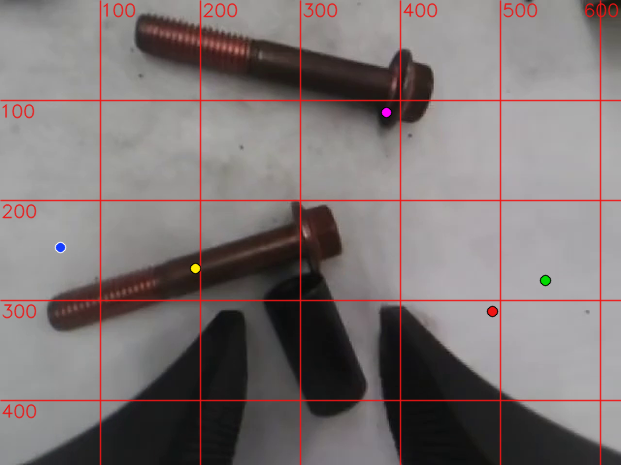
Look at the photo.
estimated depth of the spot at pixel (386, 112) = 131 millimetres
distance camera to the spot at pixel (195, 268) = 123 millimetres
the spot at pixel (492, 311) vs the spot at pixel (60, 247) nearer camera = The spot at pixel (60, 247)
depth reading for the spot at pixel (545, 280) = 159 millimetres
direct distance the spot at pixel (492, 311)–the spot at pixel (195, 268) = 97 millimetres
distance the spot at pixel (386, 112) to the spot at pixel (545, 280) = 81 millimetres
